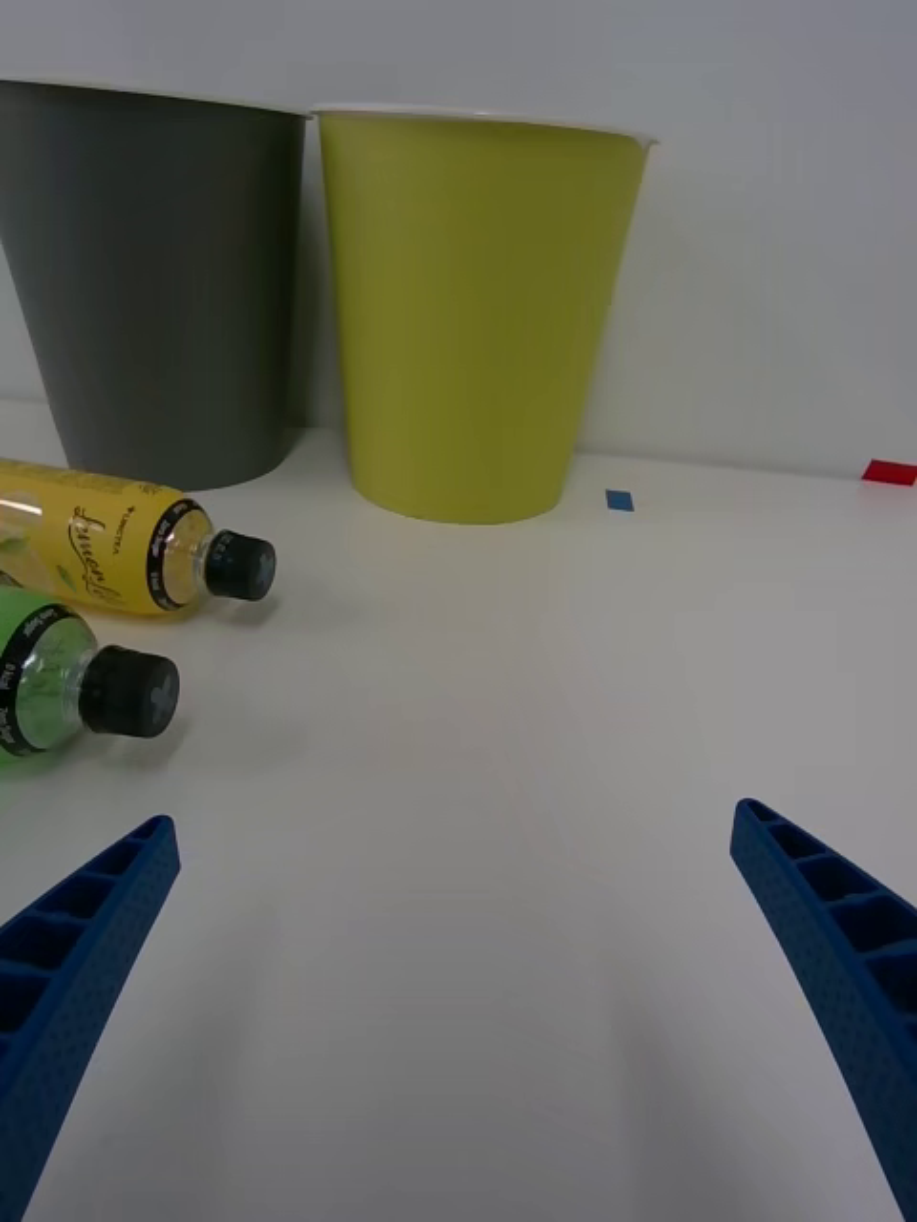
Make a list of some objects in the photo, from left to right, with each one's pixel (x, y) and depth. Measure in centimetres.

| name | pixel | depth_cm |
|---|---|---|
| green bottle | [58, 682] | 25.9 |
| yellow bottle | [111, 543] | 33.7 |
| dark gray bucket | [149, 241] | 41.5 |
| yellow-green bucket | [476, 258] | 40.4 |

